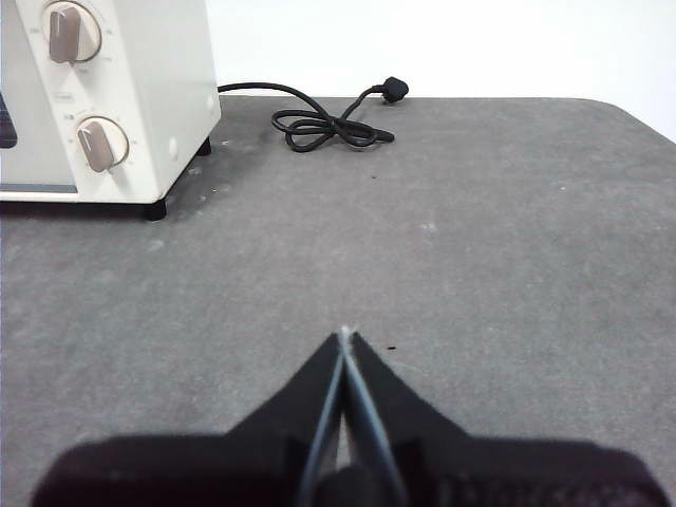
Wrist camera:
Relative to the camera, the spot at (273, 297) sits at a depth of 33.1 cm.
As for the spot at (312, 245) and the spot at (545, 153), the farther away is the spot at (545, 153).
The spot at (565, 355) has a depth from the camera of 29.0 cm.
The photo places the spot at (30, 92) at a depth of 33.5 cm.
